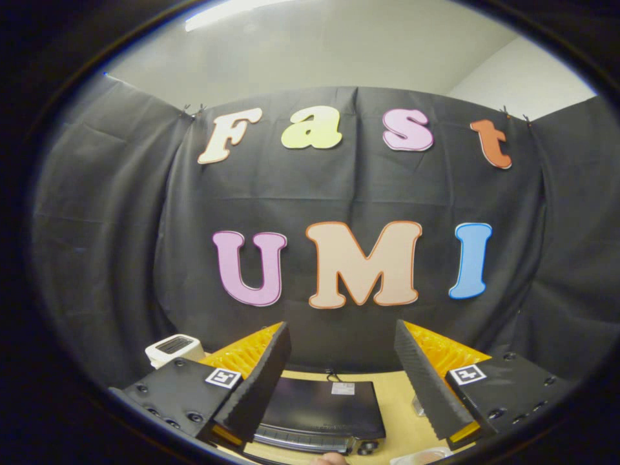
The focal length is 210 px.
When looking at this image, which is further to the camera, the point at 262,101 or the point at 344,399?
the point at 262,101

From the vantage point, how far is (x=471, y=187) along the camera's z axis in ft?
1.81

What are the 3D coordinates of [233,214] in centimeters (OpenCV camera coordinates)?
(-27.5, -7.6, 72.1)

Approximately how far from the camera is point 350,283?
61.1cm

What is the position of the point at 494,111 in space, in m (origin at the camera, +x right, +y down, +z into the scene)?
(0.809, -0.687, 0.527)

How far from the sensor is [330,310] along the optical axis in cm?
62.7

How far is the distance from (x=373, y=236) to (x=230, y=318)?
2.047 feet

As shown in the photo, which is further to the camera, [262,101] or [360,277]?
[262,101]

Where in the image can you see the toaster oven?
(319,407)

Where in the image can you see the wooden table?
(396, 400)

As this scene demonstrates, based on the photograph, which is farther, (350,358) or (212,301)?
(212,301)

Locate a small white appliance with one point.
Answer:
(174, 349)

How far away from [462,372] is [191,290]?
914 millimetres

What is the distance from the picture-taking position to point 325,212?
0.64 meters

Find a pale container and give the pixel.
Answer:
(422, 457)

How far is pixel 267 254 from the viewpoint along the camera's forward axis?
67.4 cm

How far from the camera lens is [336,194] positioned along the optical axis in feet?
2.08

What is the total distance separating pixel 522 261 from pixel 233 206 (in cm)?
112.7

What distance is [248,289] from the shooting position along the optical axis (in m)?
0.69

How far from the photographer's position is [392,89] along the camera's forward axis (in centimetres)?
64.2

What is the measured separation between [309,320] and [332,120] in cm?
80.5
